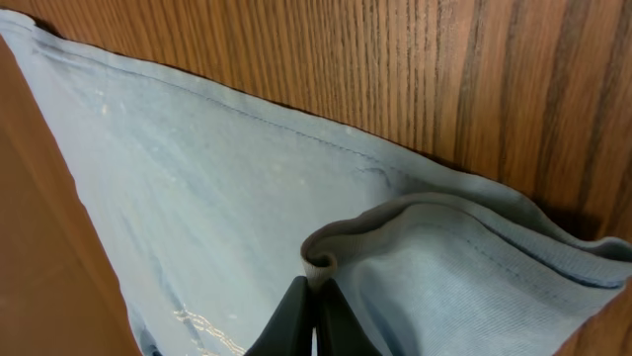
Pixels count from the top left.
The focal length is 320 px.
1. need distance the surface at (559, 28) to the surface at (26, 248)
The distance separating the surface at (559, 28) and the surface at (26, 248) is roughly 634 millimeters.
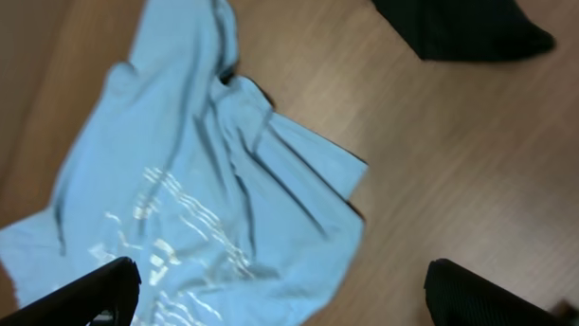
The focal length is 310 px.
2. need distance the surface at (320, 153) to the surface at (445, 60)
The distance separating the surface at (320, 153) and the surface at (445, 60) is roughly 166 millimeters.
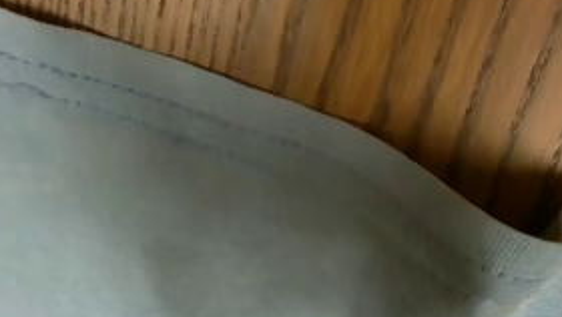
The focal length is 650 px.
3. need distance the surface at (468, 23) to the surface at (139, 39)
The distance separating the surface at (468, 23) and the surface at (139, 39) is roughly 68 millimeters.
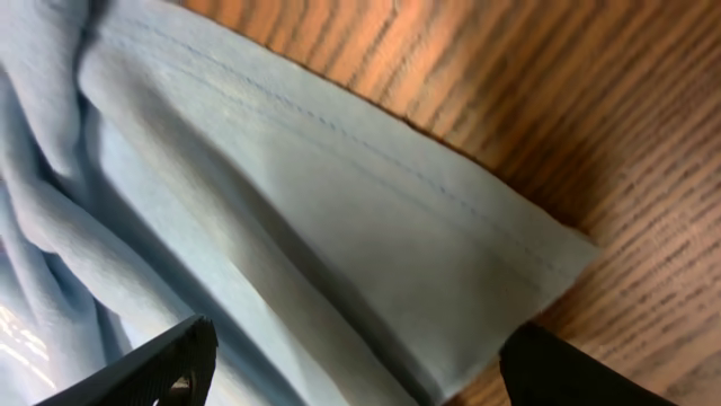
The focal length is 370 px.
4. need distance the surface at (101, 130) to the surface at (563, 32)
The distance separating the surface at (101, 130) and the surface at (563, 32) is roughly 129 millimeters.
